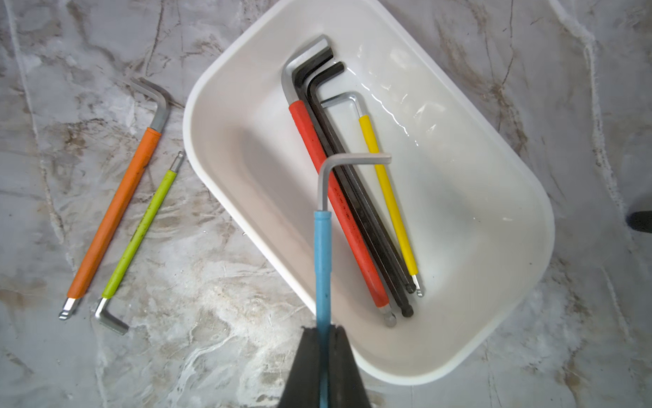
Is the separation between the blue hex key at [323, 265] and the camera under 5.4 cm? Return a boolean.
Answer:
false
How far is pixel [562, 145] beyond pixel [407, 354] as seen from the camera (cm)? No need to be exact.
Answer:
5 cm
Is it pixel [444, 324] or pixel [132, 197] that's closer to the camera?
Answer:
pixel [444, 324]
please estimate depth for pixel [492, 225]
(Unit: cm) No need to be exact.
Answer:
20 cm
